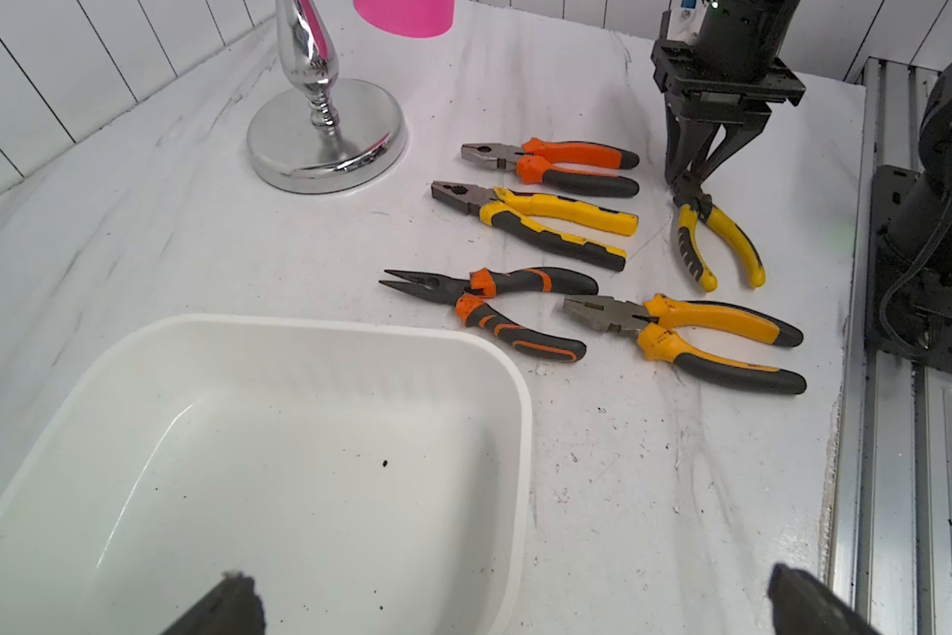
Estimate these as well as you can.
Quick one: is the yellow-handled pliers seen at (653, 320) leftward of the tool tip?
No.

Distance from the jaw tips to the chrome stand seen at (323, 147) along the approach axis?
16.1 in.

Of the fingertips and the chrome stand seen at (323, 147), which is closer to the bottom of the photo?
The fingertips.

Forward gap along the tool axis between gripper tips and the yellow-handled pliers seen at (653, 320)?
9.9 in.

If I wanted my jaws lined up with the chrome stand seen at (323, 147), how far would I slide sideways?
6.2 in to the left.

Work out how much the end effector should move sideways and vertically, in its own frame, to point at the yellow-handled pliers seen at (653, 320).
4.1 in to the right, 3.5 in down.

